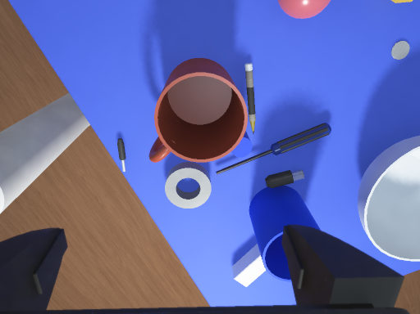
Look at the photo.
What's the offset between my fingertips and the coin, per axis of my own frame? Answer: Using the gripper's own axes, the move from the fingertips to the coin is 24.5 cm to the right, 3.7 cm up and 28.3 cm forward.
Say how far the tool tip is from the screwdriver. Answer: From the fingertips, the distance to the screwdriver comes to 30.0 cm.
